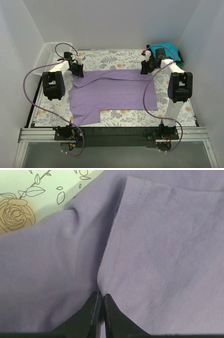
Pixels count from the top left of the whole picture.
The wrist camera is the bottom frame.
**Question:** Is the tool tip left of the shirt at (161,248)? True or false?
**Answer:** true

